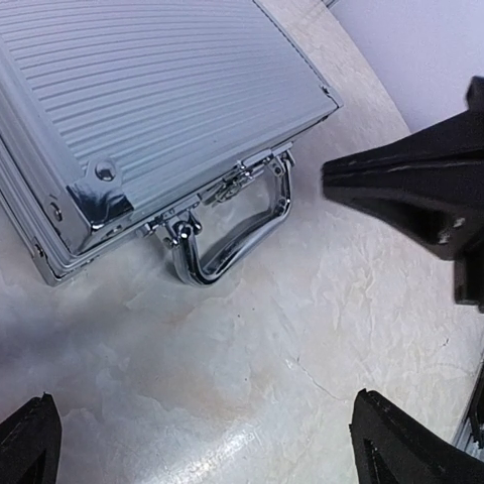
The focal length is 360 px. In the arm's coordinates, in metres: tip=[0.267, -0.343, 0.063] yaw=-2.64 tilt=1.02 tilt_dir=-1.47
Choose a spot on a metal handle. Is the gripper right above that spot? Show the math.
Metal handle: at (195, 271)
Spot straight below the gripper: (132, 412)
Gap right in the image ≈ 0.021 m
Gap up in the image ≈ 0.063 m
Image right, in the arm's axes = (cos(yaw), sin(yaw)) = (cos(-2.64), sin(-2.64)) = (-0.877, -0.481)
Image up, in the arm's axes = (-sin(yaw), cos(yaw)) = (0.481, -0.877)
Move = gap right × image right + gap up × image up = 0.021 × (-0.877, -0.481) + 0.063 × (0.481, -0.877) = (0.012, -0.065) m
Target = tip + move = (0.267, -0.343) + (0.012, -0.065) = (0.279, -0.408) m
Distance to move = √(0.012² + (-0.065)²) = 0.066 m
Lined up (within 0.02 m)? 0.066 ≥ 0.02, so no
